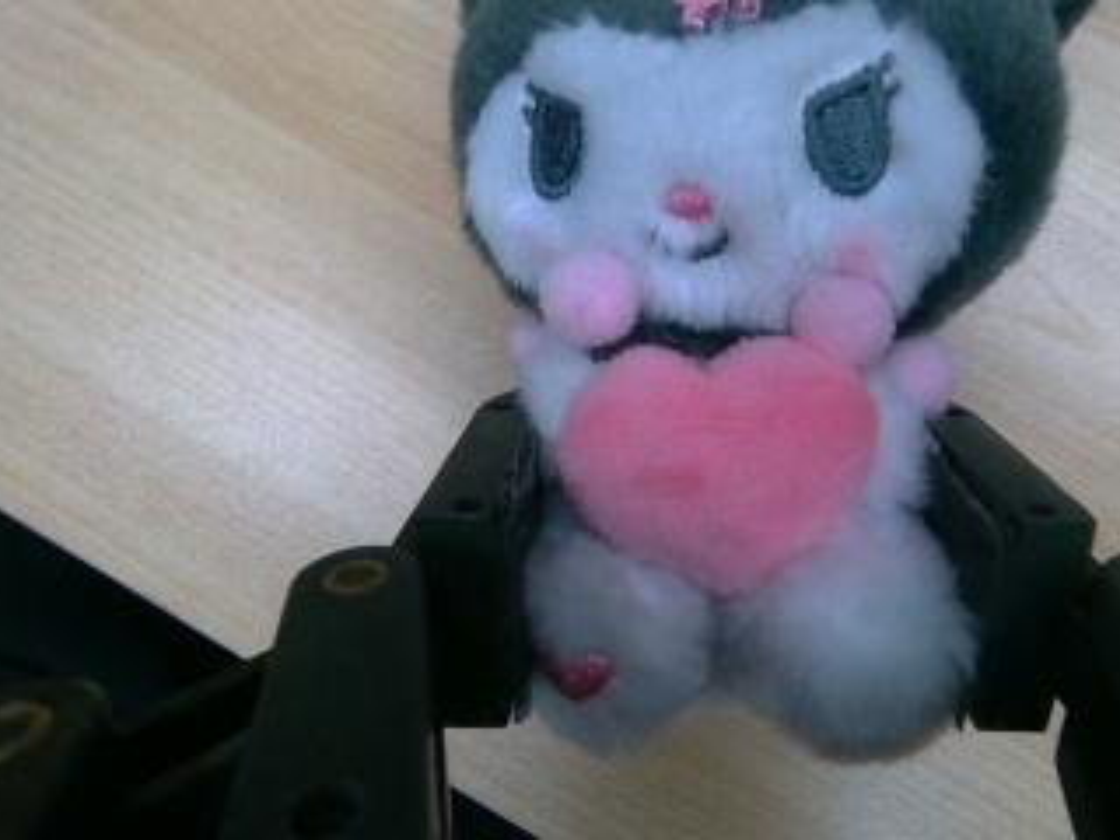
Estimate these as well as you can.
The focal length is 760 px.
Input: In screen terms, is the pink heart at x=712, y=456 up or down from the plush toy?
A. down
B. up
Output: A.
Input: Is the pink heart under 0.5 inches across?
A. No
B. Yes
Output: A.
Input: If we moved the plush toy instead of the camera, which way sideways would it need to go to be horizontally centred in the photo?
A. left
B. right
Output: A.
